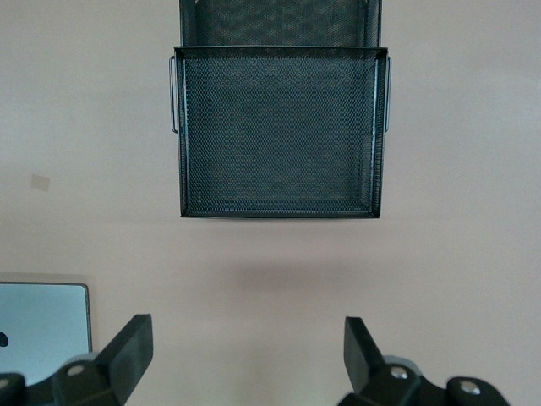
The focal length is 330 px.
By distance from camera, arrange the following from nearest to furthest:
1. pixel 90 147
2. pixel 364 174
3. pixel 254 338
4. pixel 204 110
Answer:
pixel 204 110 < pixel 364 174 < pixel 90 147 < pixel 254 338

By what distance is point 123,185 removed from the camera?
0.549 meters

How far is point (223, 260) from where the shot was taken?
56.7 centimetres

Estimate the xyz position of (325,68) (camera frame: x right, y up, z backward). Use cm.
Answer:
(6.6, 17.2, -41.4)

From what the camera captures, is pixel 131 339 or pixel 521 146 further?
pixel 521 146

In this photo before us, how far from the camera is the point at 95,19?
0.513m

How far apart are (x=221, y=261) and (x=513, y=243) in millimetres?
510

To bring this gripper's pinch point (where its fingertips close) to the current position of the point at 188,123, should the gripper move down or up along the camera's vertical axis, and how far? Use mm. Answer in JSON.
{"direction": "up", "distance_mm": 163}

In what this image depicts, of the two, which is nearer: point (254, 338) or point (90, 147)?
point (90, 147)

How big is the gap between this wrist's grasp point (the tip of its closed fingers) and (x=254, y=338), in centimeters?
46.1

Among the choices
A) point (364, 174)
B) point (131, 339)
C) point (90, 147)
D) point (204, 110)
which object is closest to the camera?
point (131, 339)

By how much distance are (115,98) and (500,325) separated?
0.774m

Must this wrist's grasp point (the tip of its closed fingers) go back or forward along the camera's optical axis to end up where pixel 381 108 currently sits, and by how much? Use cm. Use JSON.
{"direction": "forward", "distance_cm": 23.7}

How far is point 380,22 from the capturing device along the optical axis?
48.3cm

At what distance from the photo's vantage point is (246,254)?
0.565 metres

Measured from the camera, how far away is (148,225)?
55.9cm

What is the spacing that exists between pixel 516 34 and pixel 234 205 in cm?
52.4

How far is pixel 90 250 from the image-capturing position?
56.5 cm

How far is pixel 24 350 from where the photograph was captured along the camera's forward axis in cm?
58.5

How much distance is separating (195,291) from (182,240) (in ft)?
0.308

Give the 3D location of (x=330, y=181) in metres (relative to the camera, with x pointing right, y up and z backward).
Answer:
(0.096, 0.038, -0.546)

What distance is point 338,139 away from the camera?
53.6 cm

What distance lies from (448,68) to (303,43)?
0.783 ft

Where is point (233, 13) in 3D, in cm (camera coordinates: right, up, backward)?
(-6.1, 30.0, -51.2)

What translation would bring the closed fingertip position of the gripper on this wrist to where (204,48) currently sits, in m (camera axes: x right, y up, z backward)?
(-0.067, 0.238, -0.209)

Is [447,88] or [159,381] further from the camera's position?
[159,381]

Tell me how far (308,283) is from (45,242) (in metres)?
0.463
